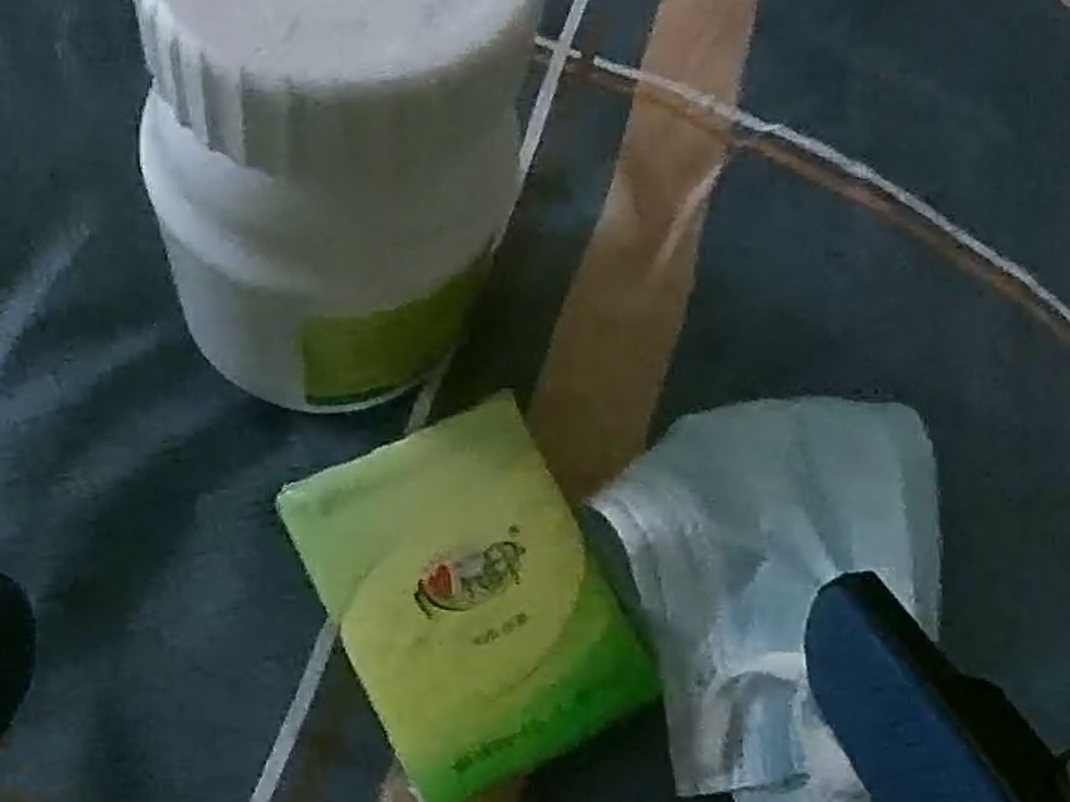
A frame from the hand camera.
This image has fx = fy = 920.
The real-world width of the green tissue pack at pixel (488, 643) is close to 2 inches.
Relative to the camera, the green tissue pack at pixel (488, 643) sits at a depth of 6 inches.
